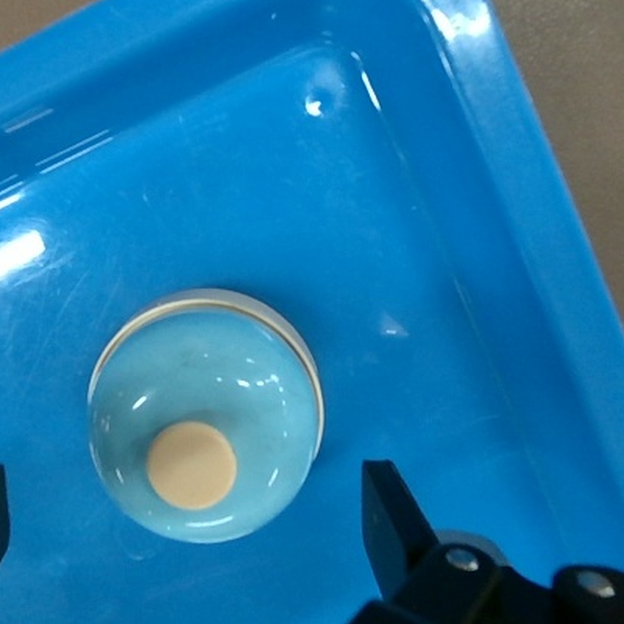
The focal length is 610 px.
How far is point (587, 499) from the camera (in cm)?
15.2
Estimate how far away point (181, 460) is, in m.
0.133
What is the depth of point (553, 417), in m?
0.151
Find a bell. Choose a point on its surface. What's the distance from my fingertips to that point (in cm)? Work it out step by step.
Where the fingertips would meet: at (183, 473), depth ≈ 16.4 cm
Bell: at (206, 417), depth ≈ 13.6 cm
Forward = object depth - fingertip depth = 13.6 - 16.4 = -2.8 cm
Right of the fingertips ≈ 0.7 cm
Down from the fingertips ≈ -2.3 cm
Total distance = √(forward² + right² + down²) = √((-2.8)² + 0.7² + (-2.3)²) = 3.7 cm
